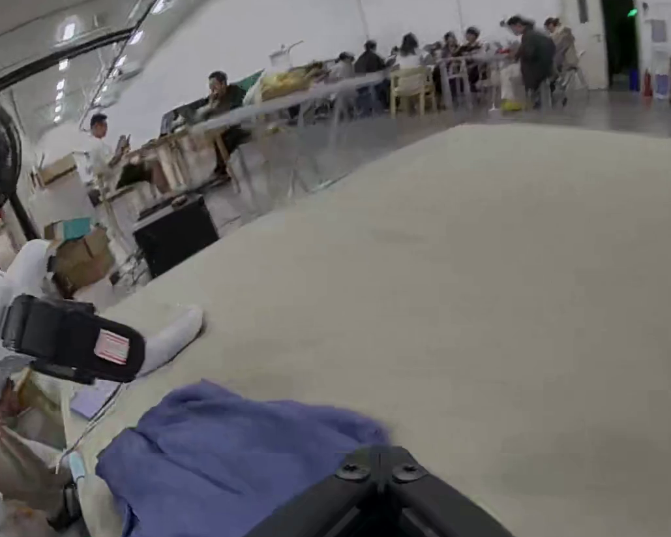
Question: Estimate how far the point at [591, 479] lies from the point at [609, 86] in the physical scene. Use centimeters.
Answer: approx. 729.9 centimetres

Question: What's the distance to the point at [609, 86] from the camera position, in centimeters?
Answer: approx. 479.1 centimetres

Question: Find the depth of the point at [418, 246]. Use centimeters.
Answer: approx. 53.4 centimetres

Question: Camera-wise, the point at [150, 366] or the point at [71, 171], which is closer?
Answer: the point at [150, 366]

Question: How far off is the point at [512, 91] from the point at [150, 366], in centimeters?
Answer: approx. 484.7 centimetres

